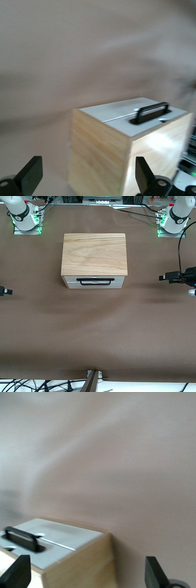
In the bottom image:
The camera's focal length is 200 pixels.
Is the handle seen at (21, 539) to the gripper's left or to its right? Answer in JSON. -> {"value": "left"}
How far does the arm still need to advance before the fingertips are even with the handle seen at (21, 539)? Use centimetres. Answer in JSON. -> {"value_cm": 32.3}
